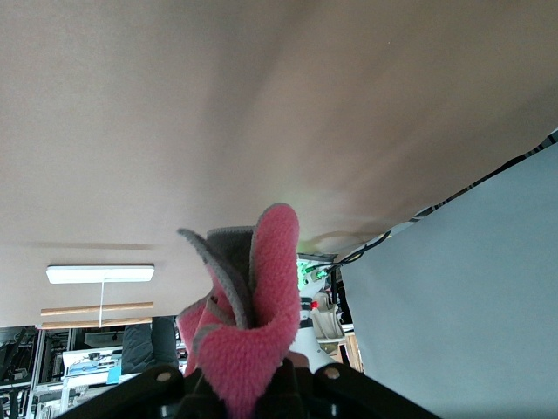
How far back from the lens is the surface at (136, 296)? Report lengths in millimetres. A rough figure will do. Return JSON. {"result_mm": 1103}
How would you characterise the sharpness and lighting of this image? Reasonably sharp, with soft and somewhat dim indoor lighting.
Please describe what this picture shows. A gripper holds a bunched pink and grey cloth beneath a pale ceiling, with a lit lamp, cluttered shelving and part of a white robot-like device in the background.
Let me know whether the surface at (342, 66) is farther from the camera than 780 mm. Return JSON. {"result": false}
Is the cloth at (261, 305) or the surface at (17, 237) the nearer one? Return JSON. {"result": "cloth at (261, 305)"}
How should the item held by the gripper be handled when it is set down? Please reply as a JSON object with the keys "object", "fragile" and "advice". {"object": "pink and grey cloth", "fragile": false, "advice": "Lower it until it rests on a clear surface, then open the jaws fully and withdraw slowly so that the fabric does not snag."}
